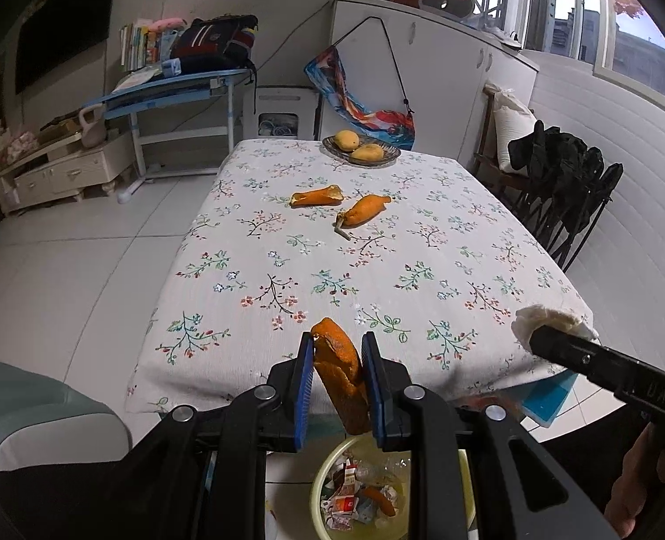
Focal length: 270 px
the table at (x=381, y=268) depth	260 mm.
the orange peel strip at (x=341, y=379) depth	107 mm.
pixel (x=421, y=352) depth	190 mm.
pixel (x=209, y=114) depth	1196 mm.
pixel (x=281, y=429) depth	67 mm.
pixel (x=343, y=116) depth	1119 mm.
